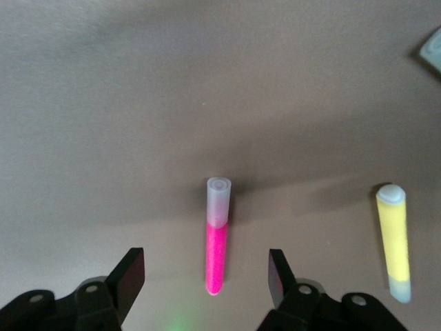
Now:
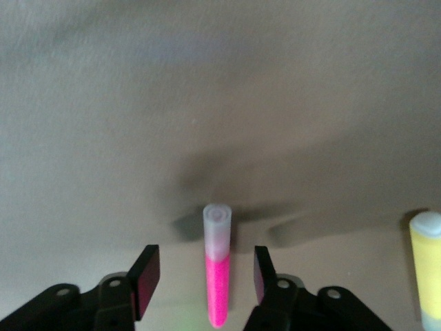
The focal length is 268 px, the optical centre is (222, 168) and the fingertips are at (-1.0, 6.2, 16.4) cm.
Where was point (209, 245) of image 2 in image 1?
[210, 212]
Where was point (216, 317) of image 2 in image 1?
[212, 285]
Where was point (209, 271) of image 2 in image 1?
[209, 237]
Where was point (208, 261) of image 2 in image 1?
[209, 228]
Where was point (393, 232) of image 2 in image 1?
[364, 203]
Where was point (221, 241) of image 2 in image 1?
[221, 208]
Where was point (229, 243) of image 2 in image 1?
[228, 211]
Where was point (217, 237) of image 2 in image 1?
[218, 205]
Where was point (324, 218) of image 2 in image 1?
[308, 191]
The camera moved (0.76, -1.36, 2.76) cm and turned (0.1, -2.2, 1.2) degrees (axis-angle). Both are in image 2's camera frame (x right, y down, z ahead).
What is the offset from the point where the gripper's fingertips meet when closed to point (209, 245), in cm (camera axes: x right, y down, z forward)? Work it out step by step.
Same point in image 1: (210, 212)
Lens distortion: small
With the camera's turn undone = (210, 212) rotated by (-0.1, 2.2, -1.2) degrees = (221, 213)
Shift in y = 213 - 245 = -32 px
Pixels from centre = 213 - 168 = 45 px
Depth = (focal length * move down - pixels from centre * move ahead) / shift = (268 * (-1.36) - 45 * 2.76) / (-32) = (-364.48 - 124.2) / (-32) = -488.68 / (-32) = 15.3 cm
Right of the camera = (x - centre x) * depth / focal length = (209 - 222) * 15.3 / 268 = -0.7 cm
Down from the camera = (y - centre y) * depth / focal length = (245 - 168) * 15.3 / 268 = 4.4 cm
From the fingertips = (right, down, depth) - fingertips = (-0.7, 4.4, 15.3) - (-1.0, 6.2, 16.4) = (0.3, -1.8, -1.1) cm
If I closed now, would that point be between the fingertips? no
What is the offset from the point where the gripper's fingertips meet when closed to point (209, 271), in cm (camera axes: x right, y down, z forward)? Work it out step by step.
Same point in image 1: (209, 237)
Lens distortion: small
With the camera's turn undone = (209, 237) rotated by (-0.1, 2.2, -1.2) degrees = (221, 238)
Shift in y = 238 - 271 = -33 px
Pixels from centre = 238 - 168 = 70 px
Depth = (focal length * move down - pixels from centre * move ahead) / shift = (268 * (-1.36) - 70 * 2.76) / (-33) = (-364.48 - 193.2) / (-33) = -557.68 / (-33) = 16.9 cm
Right of the camera = (x - centre x) * depth / focal length = (209 - 222) * 16.9 / 268 = -0.8 cm
Down from the camera = (y - centre y) * depth / focal length = (271 - 168) * 16.9 / 268 = 6.5 cm
From the fingertips = (right, down, depth) - fingertips = (-0.8, 6.5, 16.9) - (-1.0, 6.2, 16.4) = (0.2, 0.3, 0.5) cm
If I closed now, would that point be between the fingertips? yes
